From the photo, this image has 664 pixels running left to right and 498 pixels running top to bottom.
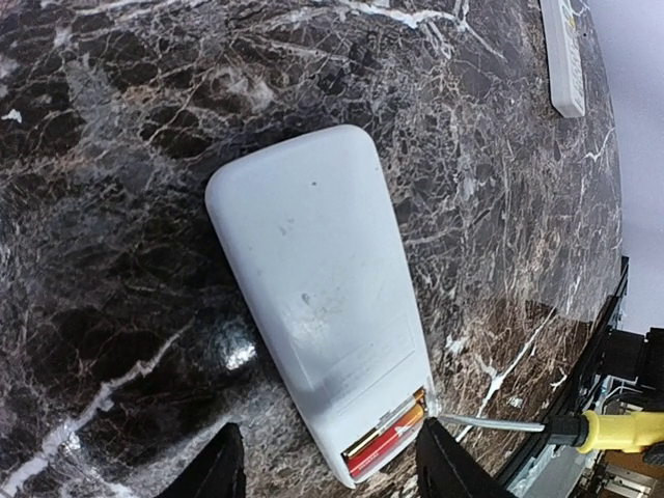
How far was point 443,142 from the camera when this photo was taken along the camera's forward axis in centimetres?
14.9

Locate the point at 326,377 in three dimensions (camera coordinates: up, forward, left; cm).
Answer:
(-3.9, 10.4, -0.1)

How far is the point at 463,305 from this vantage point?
0.169 meters

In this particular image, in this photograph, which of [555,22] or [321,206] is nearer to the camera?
[321,206]

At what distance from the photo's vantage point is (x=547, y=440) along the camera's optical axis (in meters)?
0.112

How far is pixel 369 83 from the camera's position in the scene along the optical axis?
0.406 feet

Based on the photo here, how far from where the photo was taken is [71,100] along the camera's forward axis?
72 mm

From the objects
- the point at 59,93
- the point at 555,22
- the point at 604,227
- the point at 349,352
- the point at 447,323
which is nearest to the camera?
the point at 59,93

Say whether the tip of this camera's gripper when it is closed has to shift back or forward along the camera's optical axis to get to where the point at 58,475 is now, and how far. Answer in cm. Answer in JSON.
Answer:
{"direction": "back", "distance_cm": 1.7}

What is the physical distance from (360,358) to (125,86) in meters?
0.108

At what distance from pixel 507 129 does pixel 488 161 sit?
0.111 feet

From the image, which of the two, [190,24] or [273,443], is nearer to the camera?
[190,24]

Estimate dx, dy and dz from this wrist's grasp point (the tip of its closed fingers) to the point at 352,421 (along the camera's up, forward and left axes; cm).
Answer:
(-0.6, 2.1, -0.8)

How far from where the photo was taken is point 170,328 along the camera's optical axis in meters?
0.095

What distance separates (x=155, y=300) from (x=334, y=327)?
0.052 metres

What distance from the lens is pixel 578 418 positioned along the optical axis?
0.111 meters

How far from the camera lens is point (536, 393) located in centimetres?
25.4

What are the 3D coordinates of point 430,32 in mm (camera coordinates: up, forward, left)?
(101, 140, -50)

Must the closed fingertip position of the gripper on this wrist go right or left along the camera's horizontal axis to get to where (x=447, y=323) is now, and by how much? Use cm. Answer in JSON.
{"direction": "right", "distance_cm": 5.8}

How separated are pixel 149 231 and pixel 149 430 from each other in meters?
0.061

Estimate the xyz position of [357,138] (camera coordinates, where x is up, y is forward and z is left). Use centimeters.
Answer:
(3.3, 10.1, -1.0)

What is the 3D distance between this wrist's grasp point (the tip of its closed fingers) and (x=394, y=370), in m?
0.038

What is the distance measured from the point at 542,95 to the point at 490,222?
0.125 meters

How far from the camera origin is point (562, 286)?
25.4 cm

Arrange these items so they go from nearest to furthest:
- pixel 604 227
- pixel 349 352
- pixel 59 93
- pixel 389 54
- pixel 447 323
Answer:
pixel 59 93, pixel 349 352, pixel 389 54, pixel 447 323, pixel 604 227

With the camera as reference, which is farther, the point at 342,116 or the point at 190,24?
the point at 342,116

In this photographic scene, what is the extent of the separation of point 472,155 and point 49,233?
0.175 m
